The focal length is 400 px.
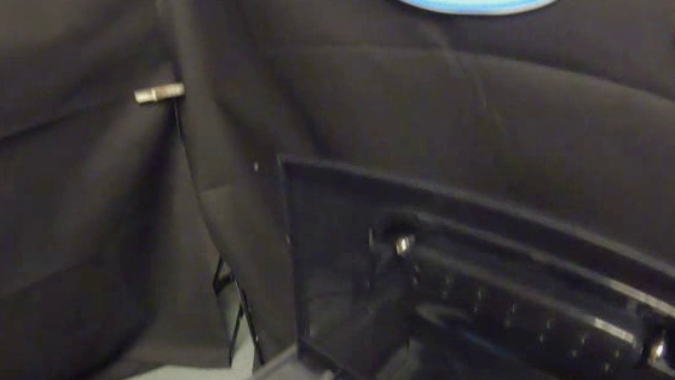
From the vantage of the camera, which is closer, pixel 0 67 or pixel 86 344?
pixel 0 67

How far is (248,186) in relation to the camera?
2.817 ft

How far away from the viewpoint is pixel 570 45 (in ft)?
1.23

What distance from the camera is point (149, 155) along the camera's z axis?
2.651 feet

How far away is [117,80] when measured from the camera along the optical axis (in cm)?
72.2

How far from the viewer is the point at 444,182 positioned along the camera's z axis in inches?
22.47

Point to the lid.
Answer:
(529, 328)

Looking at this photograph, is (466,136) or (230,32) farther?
(230,32)

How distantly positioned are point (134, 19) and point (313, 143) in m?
0.51

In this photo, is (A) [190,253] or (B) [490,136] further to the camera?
(A) [190,253]

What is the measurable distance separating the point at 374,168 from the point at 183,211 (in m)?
0.51

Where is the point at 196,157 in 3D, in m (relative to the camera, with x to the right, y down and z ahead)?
(-0.314, -0.092, 0.860)

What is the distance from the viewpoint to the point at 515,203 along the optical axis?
19.82 inches

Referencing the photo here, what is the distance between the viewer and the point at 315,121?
2.247 ft

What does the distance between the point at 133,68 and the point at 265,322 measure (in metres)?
0.80

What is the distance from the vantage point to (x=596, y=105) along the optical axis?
1.257 ft

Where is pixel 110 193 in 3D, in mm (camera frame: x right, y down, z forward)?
(-490, -10, 768)

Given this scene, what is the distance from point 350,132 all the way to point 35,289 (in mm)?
798
